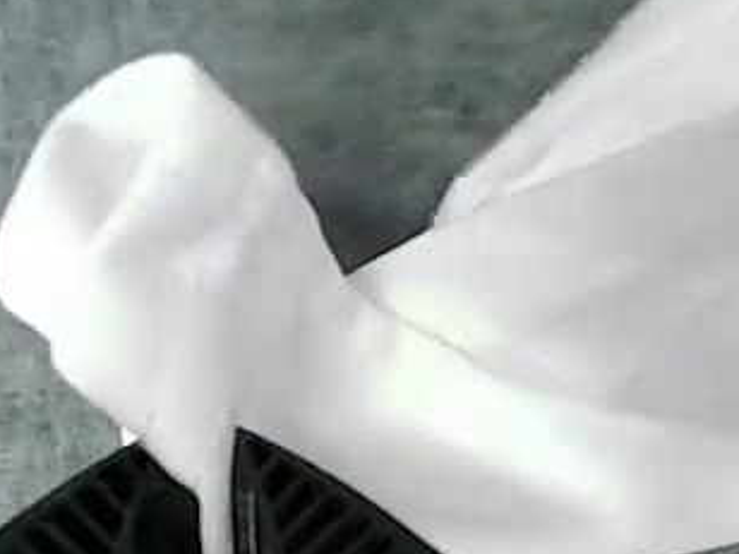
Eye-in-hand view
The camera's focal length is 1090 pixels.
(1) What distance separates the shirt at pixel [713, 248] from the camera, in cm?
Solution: 16.1 centimetres
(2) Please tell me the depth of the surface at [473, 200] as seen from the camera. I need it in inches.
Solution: 6.2 inches
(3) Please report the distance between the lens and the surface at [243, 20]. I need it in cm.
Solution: 15.6 centimetres
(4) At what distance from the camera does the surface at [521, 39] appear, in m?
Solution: 0.161 metres
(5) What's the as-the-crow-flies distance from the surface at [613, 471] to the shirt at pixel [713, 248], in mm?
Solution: 36 millimetres
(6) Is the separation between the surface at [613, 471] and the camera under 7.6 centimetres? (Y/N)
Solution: N
